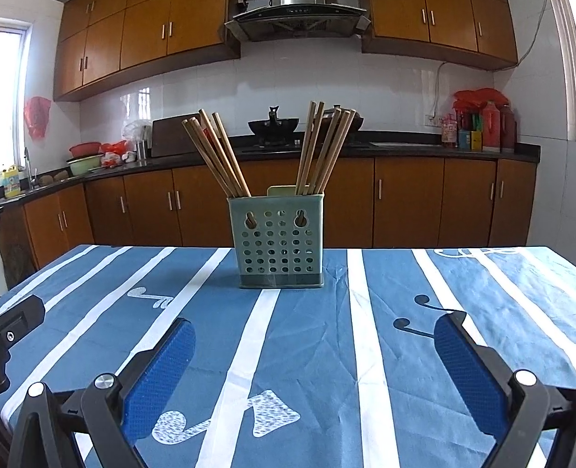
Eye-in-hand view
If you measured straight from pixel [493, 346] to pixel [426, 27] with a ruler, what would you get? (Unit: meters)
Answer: Roughly 1.840 m
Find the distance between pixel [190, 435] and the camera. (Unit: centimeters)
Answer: Roughly 18.9 cm
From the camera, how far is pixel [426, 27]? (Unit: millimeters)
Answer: Roughly 1279 mm
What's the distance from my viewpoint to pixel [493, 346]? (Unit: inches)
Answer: Roughly 9.7 in
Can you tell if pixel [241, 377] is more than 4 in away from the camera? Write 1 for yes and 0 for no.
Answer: 1
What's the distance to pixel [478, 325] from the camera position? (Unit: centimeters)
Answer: Roughly 28.7 cm
